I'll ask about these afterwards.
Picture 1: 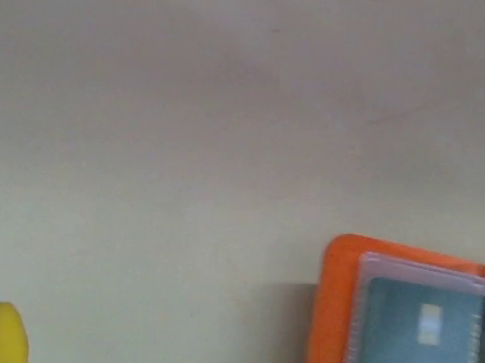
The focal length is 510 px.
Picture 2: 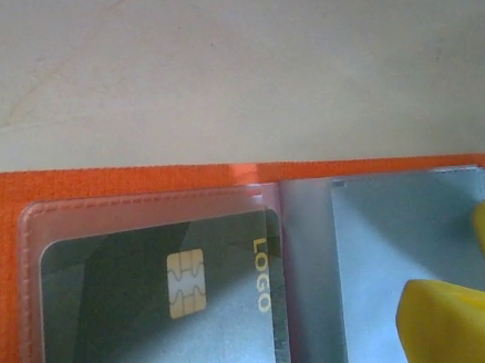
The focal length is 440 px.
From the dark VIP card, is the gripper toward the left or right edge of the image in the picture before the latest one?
left

